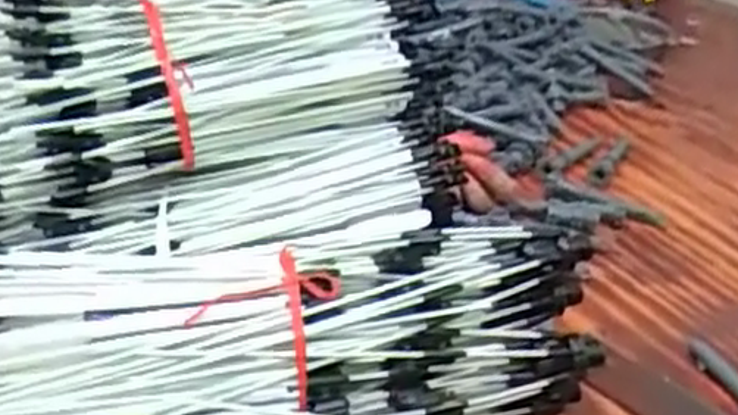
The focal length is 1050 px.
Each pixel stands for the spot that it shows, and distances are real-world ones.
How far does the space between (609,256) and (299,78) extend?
26.7 centimetres

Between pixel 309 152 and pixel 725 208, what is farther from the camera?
pixel 725 208

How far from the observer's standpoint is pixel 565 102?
1028mm

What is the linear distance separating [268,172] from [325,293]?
0.485 ft

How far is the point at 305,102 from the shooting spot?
2.152 ft

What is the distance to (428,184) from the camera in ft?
2.065

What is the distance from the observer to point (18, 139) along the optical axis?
61.3 centimetres

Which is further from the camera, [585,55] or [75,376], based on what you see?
[585,55]

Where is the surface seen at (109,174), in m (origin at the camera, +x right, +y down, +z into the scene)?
(-0.155, -0.020, 0.631)

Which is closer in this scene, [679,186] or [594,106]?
[679,186]

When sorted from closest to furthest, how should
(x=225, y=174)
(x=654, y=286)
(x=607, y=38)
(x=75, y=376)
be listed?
(x=75, y=376) → (x=225, y=174) → (x=654, y=286) → (x=607, y=38)

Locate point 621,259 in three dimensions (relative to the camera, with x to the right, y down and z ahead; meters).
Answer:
(0.183, 0.038, 0.760)

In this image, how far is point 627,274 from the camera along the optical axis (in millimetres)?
747

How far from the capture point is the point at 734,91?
1089 millimetres

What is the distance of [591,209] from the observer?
0.800 meters

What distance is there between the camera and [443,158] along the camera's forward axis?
63.8 centimetres

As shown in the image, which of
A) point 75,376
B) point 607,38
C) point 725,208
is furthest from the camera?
point 607,38

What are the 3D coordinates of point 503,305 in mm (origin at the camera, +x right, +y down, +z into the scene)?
(70, 51, 546)

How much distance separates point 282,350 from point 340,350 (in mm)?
28

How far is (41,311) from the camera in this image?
514mm

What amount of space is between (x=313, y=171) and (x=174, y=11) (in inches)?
5.47

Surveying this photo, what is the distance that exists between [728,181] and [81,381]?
61.7 cm

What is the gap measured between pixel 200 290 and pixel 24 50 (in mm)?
229
